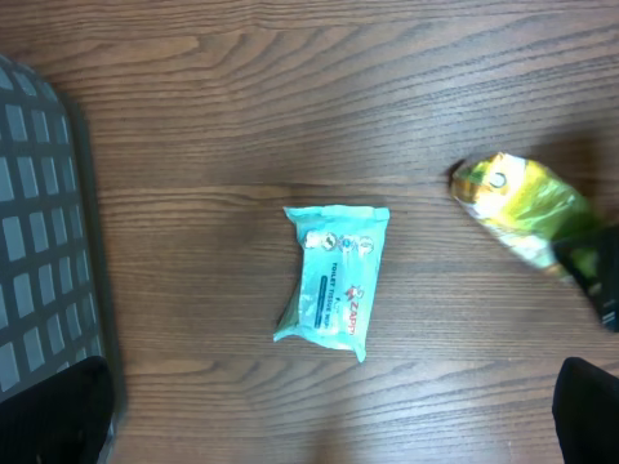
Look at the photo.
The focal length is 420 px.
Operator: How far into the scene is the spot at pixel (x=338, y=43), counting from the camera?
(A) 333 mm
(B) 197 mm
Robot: A
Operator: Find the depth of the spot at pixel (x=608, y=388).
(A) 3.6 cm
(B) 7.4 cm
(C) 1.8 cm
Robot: B
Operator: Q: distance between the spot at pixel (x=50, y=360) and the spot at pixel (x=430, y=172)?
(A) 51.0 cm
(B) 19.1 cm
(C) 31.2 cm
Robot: C
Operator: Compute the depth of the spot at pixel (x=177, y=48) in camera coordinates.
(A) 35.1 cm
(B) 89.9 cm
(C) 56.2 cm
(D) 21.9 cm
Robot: A
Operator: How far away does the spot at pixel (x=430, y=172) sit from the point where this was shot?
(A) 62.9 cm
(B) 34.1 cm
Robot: B
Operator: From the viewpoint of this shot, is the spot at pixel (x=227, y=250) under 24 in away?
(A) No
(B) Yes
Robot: B
